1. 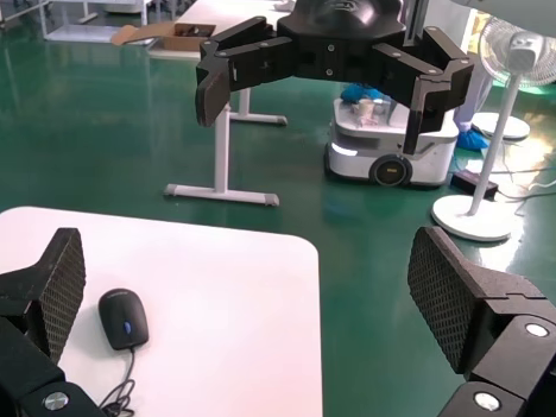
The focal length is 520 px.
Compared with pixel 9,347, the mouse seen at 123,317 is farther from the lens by 51.2 cm.
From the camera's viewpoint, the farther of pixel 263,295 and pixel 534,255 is pixel 534,255.
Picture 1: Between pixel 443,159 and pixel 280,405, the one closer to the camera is pixel 280,405.
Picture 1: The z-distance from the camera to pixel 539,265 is 168.5 cm.
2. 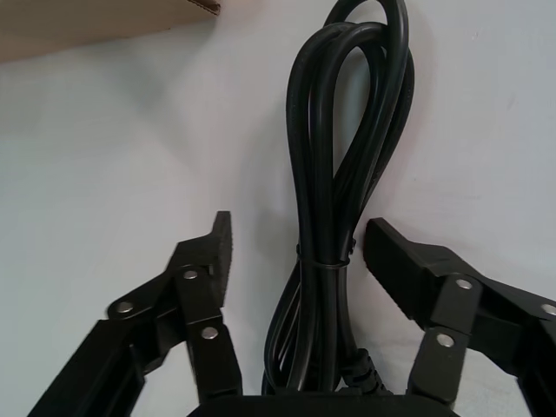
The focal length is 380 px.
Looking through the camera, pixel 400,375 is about 16.8 cm away.
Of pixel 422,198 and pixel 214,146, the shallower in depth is pixel 422,198.
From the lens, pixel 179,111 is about 18.7 cm away.
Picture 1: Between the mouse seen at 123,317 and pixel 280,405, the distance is 21.1 cm.
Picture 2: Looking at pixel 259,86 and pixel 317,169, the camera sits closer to pixel 317,169.
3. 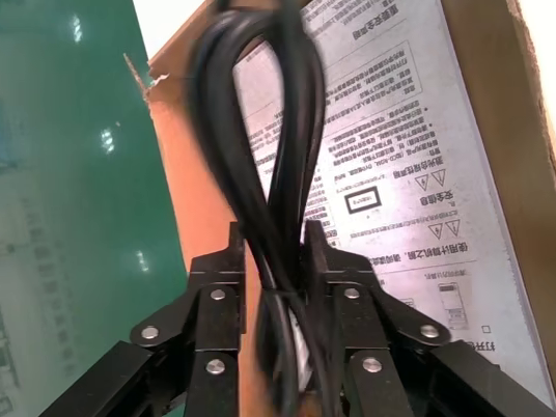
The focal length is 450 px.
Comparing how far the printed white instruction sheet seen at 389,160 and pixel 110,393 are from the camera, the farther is the printed white instruction sheet seen at 389,160.
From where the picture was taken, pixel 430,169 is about 19.2 cm away.
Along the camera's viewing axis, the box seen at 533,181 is 16.6 cm out.
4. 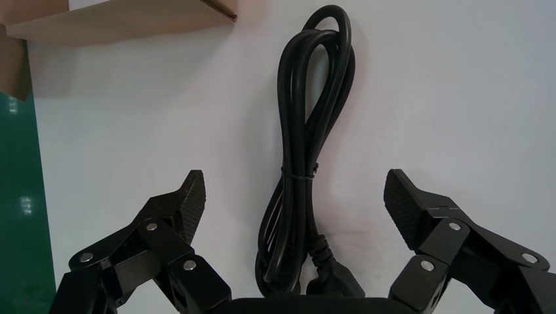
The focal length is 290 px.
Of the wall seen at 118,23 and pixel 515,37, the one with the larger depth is the wall seen at 118,23.
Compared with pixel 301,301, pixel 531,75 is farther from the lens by 7.5 cm.
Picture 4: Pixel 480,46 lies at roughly 15.1 cm from the camera.
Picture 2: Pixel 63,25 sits 17.4 cm from the camera.
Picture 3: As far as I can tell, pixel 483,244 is 18.3 cm from the camera.
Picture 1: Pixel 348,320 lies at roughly 144.1 cm from the camera.
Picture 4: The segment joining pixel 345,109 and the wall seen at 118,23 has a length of 17.2 cm.
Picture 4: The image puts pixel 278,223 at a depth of 19.6 cm.
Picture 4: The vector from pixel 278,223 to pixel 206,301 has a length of 12.5 cm.
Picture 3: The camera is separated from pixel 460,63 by 17.7 cm.
